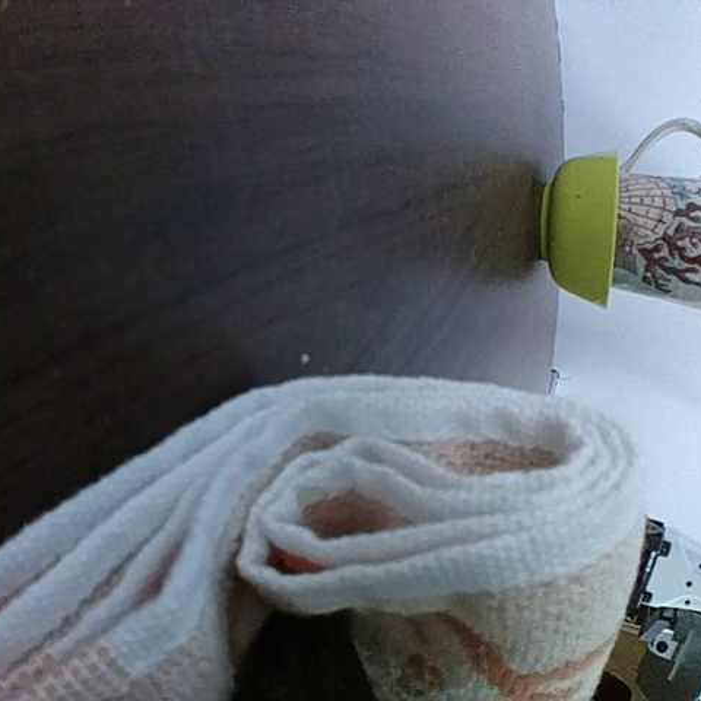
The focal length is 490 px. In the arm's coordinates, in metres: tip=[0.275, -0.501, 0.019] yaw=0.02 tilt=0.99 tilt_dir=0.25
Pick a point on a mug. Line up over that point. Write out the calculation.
Mug: at (685, 251)
Going straight down, the gripper lands at: (268, 602)
Offset right in the picture ≈ 0.264 m
Offset up in the picture ≈ 0.087 m
Picture right, in the arm's axes = (cos(yaw), sin(yaw)) = (cos(0.02), sin(0.02)) = (1.000, 0.020)
Picture up, in the arm's axes = (-sin(yaw), cos(yaw)) = (-0.020, 1.000)
Move = offset right * picture right + offset up * picture up = 0.264 * (1.000, 0.020) + 0.087 * (-0.020, 1.000) = (0.262, 0.092) m
Target = tip + move = (0.275, -0.501) + (0.262, 0.092) = (0.537, -0.409) m
Length of the move = sqrt(0.262^2 + 0.092^2) = 0.278 m
Lined up before the move (within 0.02 m)? 0.278 >= 0.02, so no
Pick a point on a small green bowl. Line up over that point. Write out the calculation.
Small green bowl: at (581, 197)
Going straight down, the gripper lands at: (268, 602)
Offset right in the picture ≈ 0.258 m
Offset up in the picture ≈ 0.114 m
Picture right, in the arm's axes = (cos(yaw), sin(yaw)) = (cos(0.02), sin(0.02)) = (1.000, 0.020)
Picture up, in the arm's axes = (-sin(yaw), cos(yaw)) = (-0.020, 1.000)
Move = offset right * picture right + offset up * picture up = 0.258 * (1.000, 0.020) + 0.114 * (-0.020, 1.000) = (0.256, 0.119) m
Target = tip + move = (0.275, -0.501) + (0.256, 0.119) = (0.531, -0.382) m
Length of the move = sqrt(0.256^2 + 0.119^2) = 0.282 m
Lined up before the move (within 0.02 m)? 0.282 >= 0.02, so no
